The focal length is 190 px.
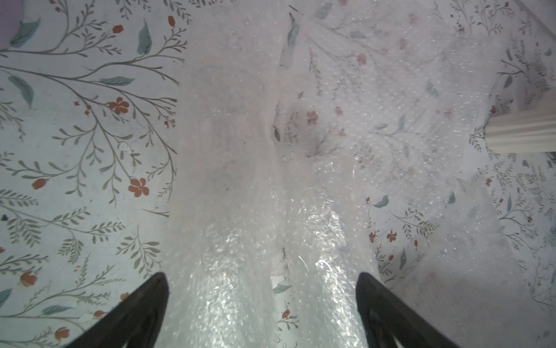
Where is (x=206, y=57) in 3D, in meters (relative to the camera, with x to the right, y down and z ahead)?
(-0.061, -0.113, 0.205)

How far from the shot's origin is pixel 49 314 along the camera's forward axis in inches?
6.95

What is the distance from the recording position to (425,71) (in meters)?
0.277

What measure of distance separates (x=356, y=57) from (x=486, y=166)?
0.280 m

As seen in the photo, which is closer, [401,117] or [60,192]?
[60,192]

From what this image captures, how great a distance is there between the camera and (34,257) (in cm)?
17.3

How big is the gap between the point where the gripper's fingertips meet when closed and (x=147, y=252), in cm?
15.6

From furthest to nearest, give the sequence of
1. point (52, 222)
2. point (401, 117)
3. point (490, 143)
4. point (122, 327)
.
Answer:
point (490, 143) > point (401, 117) > point (52, 222) > point (122, 327)

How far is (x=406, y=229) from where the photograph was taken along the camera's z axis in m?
0.274

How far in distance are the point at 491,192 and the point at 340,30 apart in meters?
0.347

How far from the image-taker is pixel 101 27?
0.182 m

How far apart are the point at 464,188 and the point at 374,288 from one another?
0.345 m

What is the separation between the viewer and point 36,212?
0.567ft

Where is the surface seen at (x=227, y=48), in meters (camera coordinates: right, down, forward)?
(-0.040, -0.125, 0.210)

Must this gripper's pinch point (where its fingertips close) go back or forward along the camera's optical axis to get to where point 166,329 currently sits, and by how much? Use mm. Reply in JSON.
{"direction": "forward", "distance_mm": 72}

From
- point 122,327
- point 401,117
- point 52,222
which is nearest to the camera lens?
point 122,327

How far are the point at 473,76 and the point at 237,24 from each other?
1.196 feet

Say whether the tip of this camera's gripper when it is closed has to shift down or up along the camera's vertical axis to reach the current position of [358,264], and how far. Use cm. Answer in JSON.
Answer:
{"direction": "down", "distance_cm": 2.5}

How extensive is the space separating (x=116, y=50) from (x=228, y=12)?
0.117 meters

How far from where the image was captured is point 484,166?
31.1cm

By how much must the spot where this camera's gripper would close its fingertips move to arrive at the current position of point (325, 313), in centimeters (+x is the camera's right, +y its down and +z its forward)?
(5.3, 6.4, 7.4)

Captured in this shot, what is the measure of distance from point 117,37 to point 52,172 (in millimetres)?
132

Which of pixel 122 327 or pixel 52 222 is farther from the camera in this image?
pixel 52 222

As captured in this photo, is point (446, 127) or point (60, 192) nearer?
point (60, 192)

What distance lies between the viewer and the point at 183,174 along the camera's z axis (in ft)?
0.664

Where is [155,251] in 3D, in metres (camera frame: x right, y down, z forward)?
(-0.110, 0.075, 0.197)

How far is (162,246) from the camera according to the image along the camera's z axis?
0.651 feet
